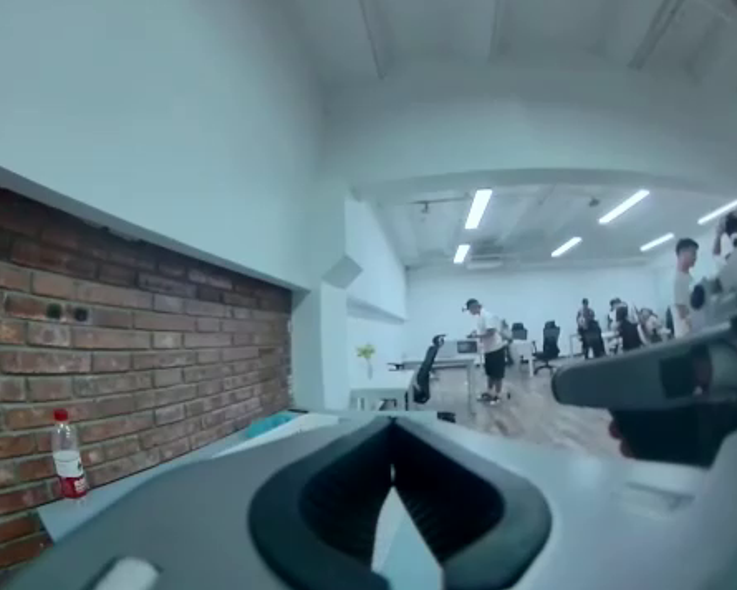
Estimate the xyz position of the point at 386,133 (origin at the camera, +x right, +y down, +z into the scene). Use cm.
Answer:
(11.5, -114.4, 158.6)

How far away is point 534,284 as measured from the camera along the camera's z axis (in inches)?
192.03

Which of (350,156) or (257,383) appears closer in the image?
(257,383)

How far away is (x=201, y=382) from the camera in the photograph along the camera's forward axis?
0.801 meters

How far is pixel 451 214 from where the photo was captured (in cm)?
393.4

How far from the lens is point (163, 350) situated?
0.671 meters

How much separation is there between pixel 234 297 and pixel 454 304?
4.836 meters

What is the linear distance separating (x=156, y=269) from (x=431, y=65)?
232.2 centimetres

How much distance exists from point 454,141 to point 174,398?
1.973 metres

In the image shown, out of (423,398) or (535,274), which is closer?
(423,398)

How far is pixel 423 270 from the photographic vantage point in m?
5.436

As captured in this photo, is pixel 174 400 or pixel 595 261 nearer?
pixel 174 400

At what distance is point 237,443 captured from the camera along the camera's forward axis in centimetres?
81.2

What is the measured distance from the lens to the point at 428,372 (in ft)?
9.393

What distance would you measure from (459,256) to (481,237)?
1.962 feet

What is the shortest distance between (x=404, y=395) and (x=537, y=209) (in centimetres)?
385.2

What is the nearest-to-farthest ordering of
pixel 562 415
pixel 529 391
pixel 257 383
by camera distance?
pixel 257 383 → pixel 562 415 → pixel 529 391

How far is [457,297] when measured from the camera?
17.076ft

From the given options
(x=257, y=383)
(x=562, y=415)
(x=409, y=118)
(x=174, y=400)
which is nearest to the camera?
(x=174, y=400)

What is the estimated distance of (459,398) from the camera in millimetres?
3636

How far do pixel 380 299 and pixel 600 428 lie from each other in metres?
2.938

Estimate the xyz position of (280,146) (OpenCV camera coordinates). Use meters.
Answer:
(-0.464, -0.768, 1.163)

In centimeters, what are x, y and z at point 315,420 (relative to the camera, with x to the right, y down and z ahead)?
(-12.7, 29.2, 54.6)
